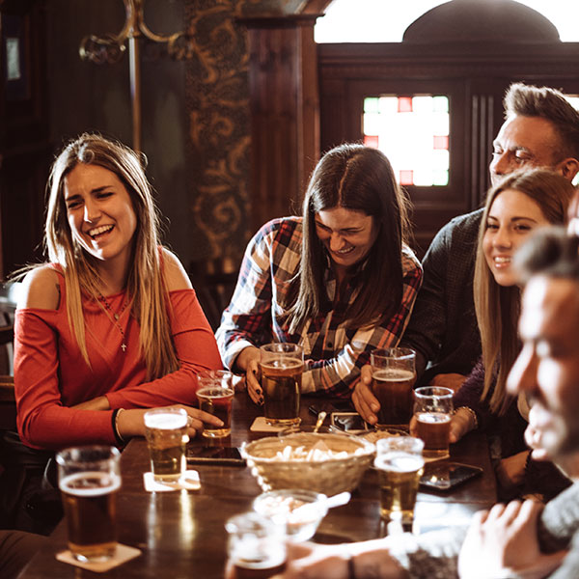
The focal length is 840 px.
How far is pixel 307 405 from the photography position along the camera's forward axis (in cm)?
212

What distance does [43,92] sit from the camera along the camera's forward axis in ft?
17.6

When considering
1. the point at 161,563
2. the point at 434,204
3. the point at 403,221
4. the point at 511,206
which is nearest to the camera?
the point at 161,563

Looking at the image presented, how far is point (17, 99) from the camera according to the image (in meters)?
5.04

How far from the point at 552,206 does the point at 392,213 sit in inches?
19.7

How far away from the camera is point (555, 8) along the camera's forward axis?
5.54 m

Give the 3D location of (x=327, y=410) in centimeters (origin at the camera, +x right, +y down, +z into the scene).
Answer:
(9, 30, 205)

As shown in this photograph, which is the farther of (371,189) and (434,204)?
(434,204)

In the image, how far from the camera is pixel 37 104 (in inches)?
208

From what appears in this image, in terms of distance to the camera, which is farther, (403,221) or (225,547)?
(403,221)

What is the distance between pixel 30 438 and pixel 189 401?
0.40 meters

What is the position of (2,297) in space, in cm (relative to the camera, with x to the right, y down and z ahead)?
(-114, 3, 333)

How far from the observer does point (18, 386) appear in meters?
2.09

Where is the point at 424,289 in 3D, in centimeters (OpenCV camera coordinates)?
(43, 0, 270)

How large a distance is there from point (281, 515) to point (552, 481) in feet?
2.62

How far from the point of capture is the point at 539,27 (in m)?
5.51

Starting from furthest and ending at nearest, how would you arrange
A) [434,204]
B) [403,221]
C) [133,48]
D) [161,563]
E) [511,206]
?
1. [434,204]
2. [133,48]
3. [403,221]
4. [511,206]
5. [161,563]

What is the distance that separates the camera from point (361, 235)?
7.81 feet

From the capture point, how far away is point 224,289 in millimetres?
3961

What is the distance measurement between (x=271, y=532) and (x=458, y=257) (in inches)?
66.4

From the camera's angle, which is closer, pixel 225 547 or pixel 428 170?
pixel 225 547

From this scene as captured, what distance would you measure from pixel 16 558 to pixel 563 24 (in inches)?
198

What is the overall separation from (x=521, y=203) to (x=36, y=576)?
1433mm
